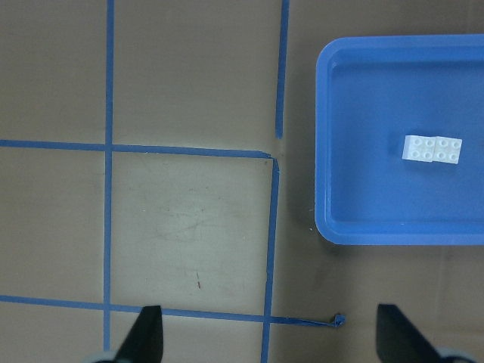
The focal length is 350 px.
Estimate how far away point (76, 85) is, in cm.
49.9
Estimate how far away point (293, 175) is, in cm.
49.0
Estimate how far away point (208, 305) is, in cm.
51.9
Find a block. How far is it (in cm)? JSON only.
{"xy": [419, 147], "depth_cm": 45.5}
